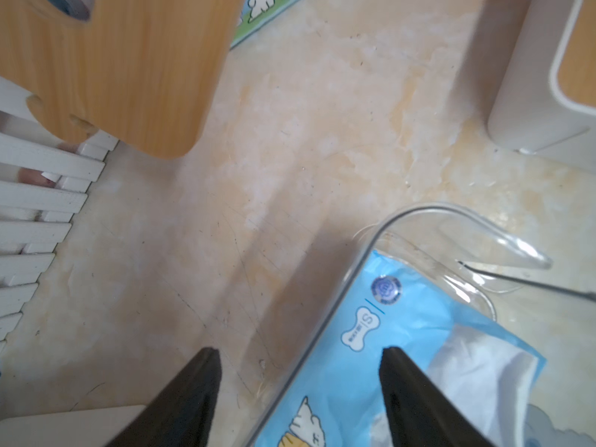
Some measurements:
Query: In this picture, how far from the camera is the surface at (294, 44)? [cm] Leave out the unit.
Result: 21
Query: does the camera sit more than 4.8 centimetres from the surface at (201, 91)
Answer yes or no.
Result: Yes
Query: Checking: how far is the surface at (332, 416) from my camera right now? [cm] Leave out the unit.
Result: 13
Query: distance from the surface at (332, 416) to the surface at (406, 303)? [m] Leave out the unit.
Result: 0.07
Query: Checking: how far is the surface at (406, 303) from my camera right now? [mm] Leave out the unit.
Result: 128
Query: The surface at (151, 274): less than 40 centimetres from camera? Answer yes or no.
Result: Yes
